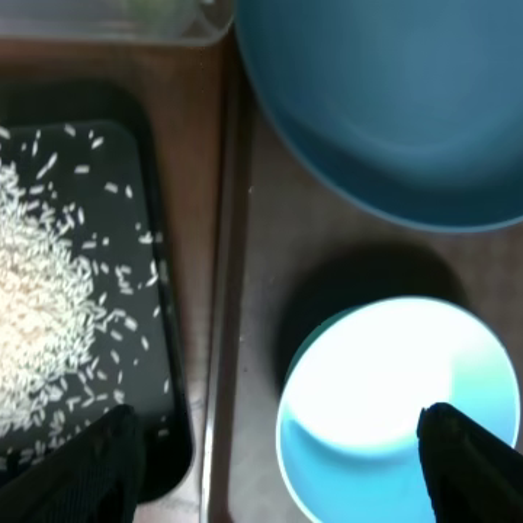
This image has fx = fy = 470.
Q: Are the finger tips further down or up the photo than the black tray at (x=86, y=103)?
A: down
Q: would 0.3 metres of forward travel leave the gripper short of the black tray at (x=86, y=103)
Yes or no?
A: no
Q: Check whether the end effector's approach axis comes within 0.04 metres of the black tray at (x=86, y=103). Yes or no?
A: no
